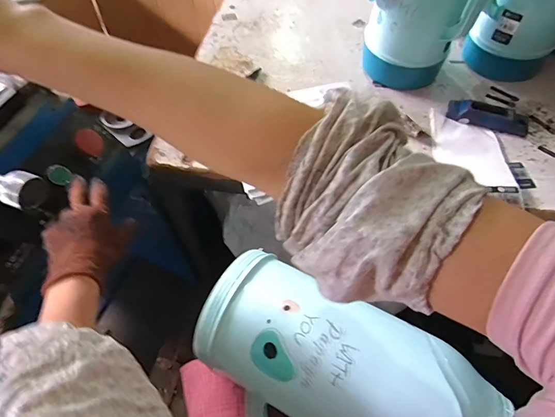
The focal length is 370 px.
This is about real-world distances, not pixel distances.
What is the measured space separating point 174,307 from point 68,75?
3.663 ft

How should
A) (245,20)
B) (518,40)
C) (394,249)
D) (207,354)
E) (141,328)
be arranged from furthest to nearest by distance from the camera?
1. (141,328)
2. (245,20)
3. (518,40)
4. (207,354)
5. (394,249)

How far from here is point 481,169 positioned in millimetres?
595

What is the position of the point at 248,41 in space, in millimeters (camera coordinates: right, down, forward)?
(-65, -375, 823)

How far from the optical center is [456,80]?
73.7 centimetres

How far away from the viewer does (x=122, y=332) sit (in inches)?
44.35

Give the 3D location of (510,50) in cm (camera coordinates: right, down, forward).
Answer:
(43.3, -29.3, 68.3)

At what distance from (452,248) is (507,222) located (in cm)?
3.9

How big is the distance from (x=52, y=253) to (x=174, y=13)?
129.2cm

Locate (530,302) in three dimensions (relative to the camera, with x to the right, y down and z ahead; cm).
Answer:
(12.3, 4.6, 17.8)

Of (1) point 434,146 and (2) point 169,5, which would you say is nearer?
(1) point 434,146

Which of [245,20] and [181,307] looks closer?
[245,20]

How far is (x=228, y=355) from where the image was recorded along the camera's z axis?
16.09 inches

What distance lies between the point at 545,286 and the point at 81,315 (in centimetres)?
36.5

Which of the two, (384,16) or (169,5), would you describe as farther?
(169,5)

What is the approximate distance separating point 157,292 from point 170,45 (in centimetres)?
99.9

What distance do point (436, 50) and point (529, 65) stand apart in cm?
25.5

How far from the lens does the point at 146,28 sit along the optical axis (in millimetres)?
1454

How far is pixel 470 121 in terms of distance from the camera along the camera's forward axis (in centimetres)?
65.3

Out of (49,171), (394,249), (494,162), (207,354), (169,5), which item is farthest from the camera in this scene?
(169,5)

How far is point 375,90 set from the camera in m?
0.73

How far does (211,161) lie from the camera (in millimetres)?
250

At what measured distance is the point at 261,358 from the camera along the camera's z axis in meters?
0.38
